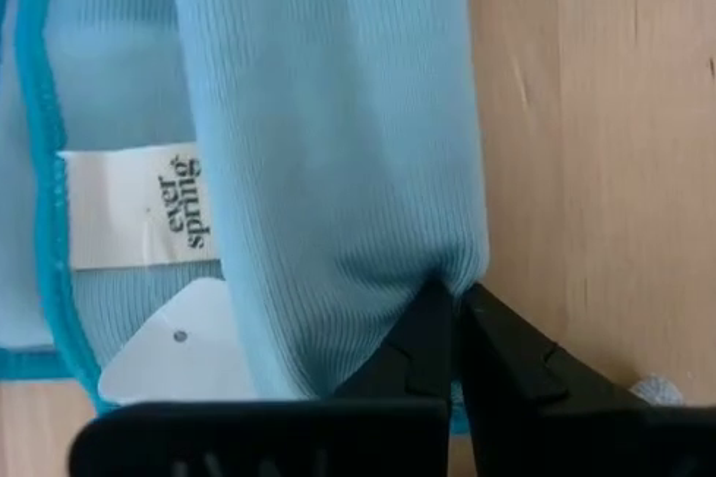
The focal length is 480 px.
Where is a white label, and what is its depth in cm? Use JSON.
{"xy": [138, 196], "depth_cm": 10.0}
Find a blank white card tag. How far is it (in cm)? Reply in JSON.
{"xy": [180, 362], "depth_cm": 10.1}
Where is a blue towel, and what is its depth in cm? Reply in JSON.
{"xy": [297, 113], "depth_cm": 9.6}
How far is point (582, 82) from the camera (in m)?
0.09
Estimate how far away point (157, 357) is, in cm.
10.1
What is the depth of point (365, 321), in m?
0.10
